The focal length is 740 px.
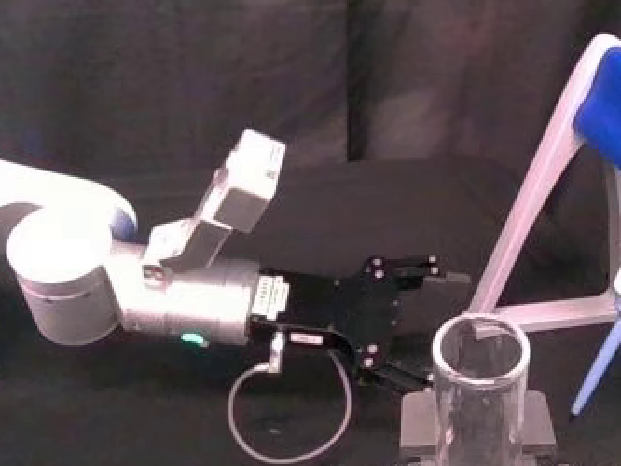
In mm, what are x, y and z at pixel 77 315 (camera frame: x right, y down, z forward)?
(-144, 51, 492)

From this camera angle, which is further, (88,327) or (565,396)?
(565,396)

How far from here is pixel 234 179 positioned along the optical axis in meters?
0.384

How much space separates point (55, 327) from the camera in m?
0.499

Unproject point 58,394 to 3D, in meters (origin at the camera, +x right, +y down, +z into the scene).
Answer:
(-0.185, 0.119, 0.590)

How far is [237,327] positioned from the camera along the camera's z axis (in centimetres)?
48.6

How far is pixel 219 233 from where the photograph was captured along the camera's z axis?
1.383 ft

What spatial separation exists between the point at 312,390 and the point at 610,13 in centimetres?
58.7

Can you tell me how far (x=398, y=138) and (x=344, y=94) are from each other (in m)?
0.112

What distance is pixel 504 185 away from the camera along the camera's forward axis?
2.877 feet

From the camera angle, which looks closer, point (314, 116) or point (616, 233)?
point (616, 233)

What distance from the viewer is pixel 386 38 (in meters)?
0.859

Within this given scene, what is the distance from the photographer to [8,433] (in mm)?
558

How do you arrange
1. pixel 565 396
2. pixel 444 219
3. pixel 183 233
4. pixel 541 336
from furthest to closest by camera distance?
pixel 444 219, pixel 541 336, pixel 565 396, pixel 183 233

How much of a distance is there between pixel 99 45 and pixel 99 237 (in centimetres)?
39.9

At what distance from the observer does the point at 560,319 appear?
0.652 m

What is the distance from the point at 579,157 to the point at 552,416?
1.573 feet

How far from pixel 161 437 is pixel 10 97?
0.462 m

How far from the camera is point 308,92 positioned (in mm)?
859

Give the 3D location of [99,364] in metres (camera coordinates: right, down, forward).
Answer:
(-0.163, 0.102, 0.616)

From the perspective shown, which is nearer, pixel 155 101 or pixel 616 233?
pixel 616 233

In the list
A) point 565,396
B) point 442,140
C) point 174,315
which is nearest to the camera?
point 174,315

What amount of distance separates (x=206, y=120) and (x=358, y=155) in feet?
0.645
